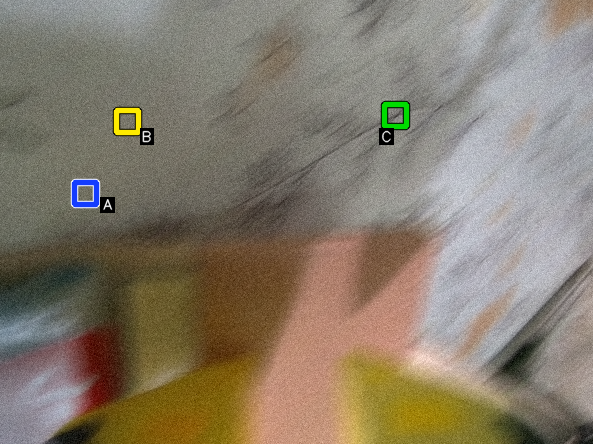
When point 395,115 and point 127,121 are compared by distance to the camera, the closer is point 127,121.
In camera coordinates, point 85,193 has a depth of 75 millimeters.
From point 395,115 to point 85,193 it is 98 millimeters.
